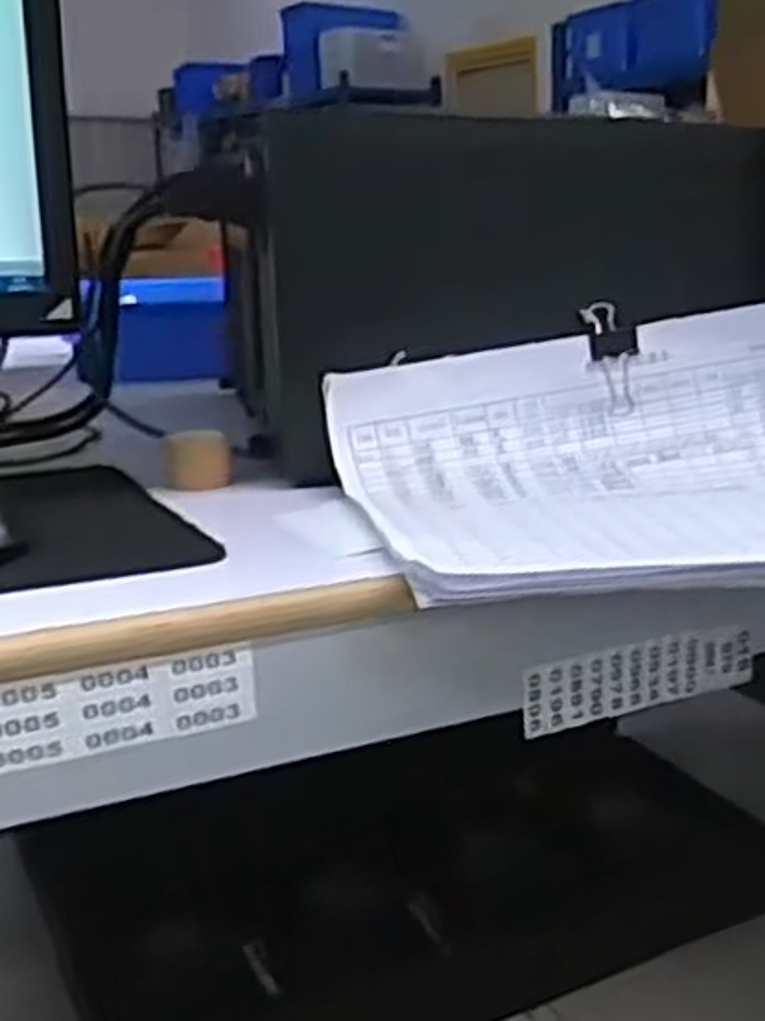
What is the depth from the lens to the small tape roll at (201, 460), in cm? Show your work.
Edges: (164, 459), (231, 459)
Real size across the line of sight: about 3.4 cm
Size in pixels = 231 - 164 = 67 px
Focal length: about 1210 px
Depth = focal length * real size / size in pixels = 1210 * 3.4 / 67 = 61.4 cm
